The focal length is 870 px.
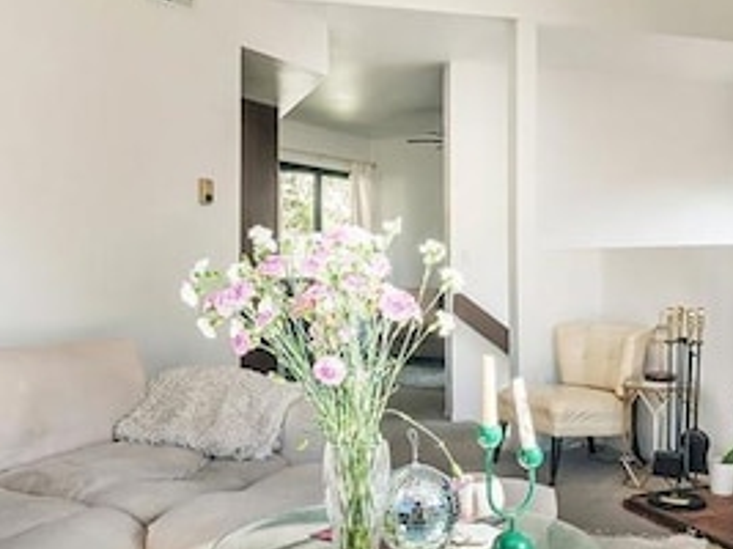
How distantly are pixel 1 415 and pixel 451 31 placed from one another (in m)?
3.25

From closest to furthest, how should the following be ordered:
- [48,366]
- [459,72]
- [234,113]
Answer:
1. [48,366]
2. [234,113]
3. [459,72]

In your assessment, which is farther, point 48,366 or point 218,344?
point 218,344

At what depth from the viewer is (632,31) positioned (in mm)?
5003

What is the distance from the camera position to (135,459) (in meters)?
3.04

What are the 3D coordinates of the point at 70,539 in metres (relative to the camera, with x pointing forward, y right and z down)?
(2.42, -0.79, 0.71)

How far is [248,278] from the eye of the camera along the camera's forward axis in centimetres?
174

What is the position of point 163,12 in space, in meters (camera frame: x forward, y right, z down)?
(4.06, -0.92, -1.21)

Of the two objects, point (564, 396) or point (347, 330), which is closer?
point (347, 330)

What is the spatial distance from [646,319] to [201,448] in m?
2.74

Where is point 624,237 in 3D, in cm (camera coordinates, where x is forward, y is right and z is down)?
(604, 185, -26)

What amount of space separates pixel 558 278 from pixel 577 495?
1.61 metres

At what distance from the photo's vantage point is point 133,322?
13.2 feet

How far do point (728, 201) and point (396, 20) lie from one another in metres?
2.92

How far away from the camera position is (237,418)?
127 inches

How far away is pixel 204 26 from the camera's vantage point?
4261mm

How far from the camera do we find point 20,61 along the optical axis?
11.4 ft

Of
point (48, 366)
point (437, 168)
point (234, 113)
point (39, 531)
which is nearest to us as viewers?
point (39, 531)

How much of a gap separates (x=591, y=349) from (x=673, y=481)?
90 centimetres

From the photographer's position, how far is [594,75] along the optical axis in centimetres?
598

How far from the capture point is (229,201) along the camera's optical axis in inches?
178

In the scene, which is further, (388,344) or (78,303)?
(78,303)

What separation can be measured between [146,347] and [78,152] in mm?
944
